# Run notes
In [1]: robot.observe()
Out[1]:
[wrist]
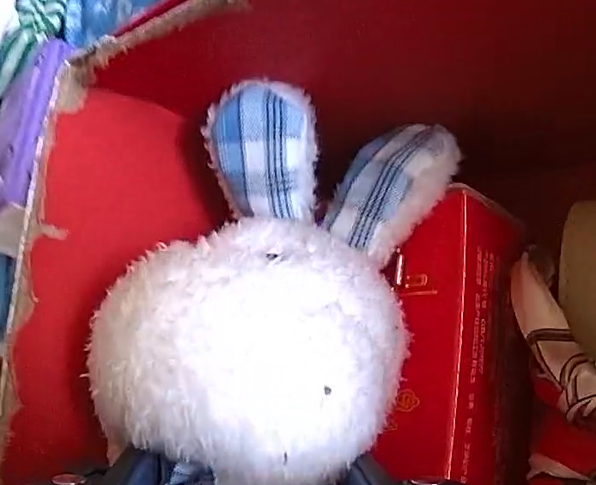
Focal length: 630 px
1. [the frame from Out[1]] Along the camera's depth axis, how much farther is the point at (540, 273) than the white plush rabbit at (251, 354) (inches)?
1.6
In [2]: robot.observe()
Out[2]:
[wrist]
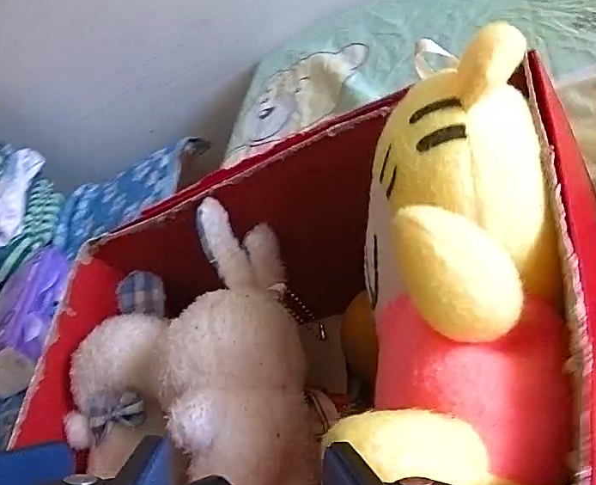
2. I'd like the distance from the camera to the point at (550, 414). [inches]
6.5
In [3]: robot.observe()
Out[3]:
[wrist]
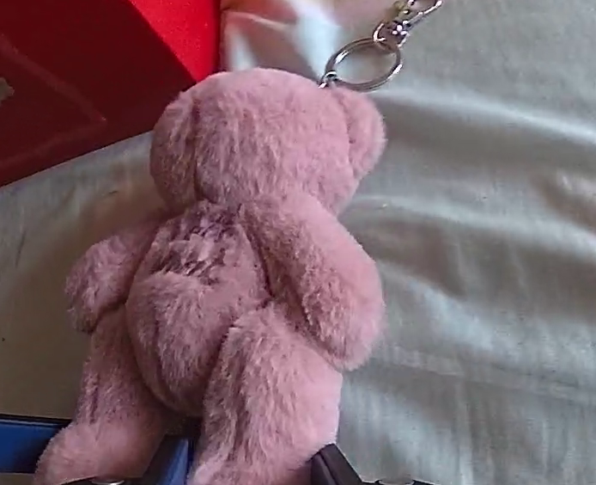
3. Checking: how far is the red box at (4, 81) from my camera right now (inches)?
9.0
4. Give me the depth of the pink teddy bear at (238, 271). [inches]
6.5
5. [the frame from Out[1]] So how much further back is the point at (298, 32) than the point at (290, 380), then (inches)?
0.8
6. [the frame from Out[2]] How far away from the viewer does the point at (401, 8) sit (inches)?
24.1
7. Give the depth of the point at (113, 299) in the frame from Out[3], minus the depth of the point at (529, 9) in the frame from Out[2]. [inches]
-12.0
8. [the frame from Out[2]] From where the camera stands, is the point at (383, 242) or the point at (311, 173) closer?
point at (383, 242)
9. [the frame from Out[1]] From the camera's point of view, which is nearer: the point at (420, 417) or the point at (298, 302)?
point at (298, 302)
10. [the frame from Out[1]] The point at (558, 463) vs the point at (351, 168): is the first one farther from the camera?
no
